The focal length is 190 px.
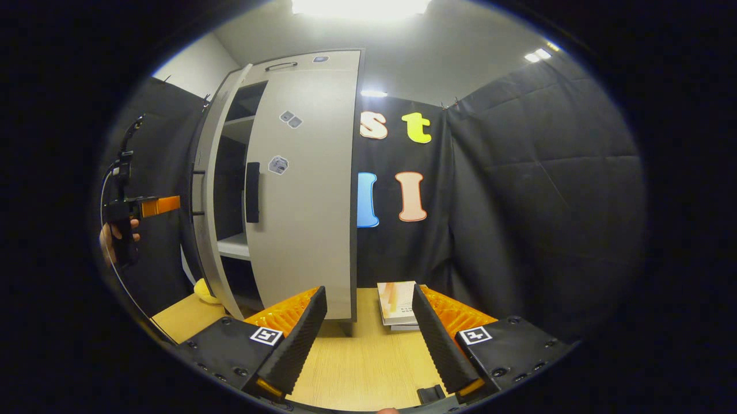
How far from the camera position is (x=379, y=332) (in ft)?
1.676

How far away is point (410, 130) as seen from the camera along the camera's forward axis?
3.357 feet

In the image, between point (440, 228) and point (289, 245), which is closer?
point (289, 245)

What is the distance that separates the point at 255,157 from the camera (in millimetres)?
308

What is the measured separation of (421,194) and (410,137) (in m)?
0.405

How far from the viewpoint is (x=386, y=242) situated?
948mm

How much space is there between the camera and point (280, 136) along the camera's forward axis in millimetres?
320

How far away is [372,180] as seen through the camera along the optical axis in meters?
0.855

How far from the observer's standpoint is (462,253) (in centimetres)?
89.7

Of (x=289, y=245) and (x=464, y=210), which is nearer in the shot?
(x=289, y=245)

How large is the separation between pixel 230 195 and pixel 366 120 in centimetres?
82.4

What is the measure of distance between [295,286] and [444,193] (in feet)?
3.165

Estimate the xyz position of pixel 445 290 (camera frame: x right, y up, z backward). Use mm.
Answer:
(478, -559, -979)

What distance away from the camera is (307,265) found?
0.375m

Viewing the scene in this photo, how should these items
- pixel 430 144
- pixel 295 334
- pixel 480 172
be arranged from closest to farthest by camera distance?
pixel 295 334
pixel 480 172
pixel 430 144

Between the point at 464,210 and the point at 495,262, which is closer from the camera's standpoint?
the point at 495,262

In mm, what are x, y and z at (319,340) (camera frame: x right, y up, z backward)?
(-164, -481, -446)

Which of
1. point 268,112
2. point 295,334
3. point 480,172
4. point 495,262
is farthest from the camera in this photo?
point 480,172

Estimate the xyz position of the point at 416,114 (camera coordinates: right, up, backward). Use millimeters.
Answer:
(313, 740, -1046)

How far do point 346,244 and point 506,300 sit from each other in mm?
790

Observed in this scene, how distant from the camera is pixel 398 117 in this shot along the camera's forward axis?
1.016 meters

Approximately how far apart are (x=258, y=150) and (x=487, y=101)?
3.549 feet

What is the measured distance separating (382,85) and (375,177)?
89.5 cm
